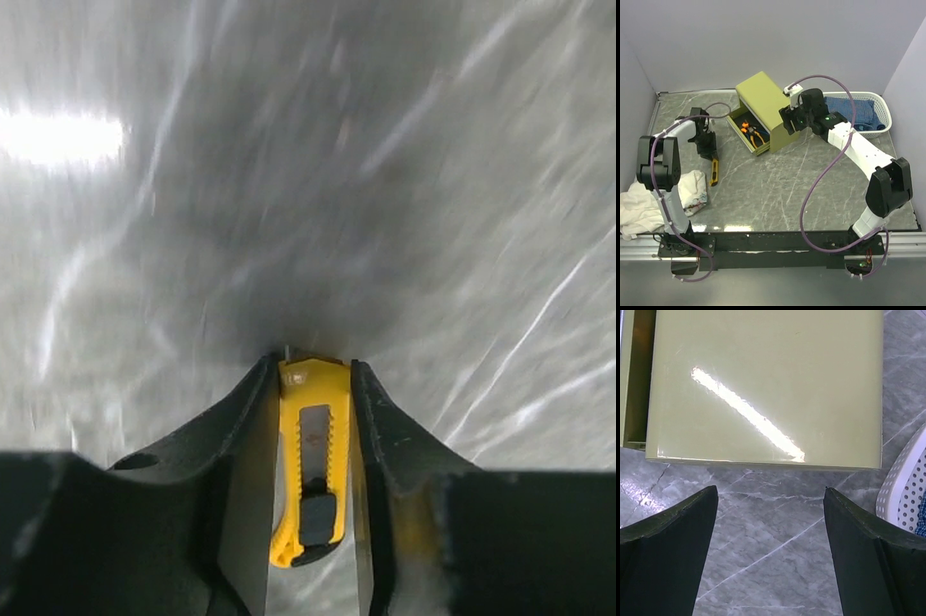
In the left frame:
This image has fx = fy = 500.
The camera is separated from the knife seen at [312, 461] by 7 inches.
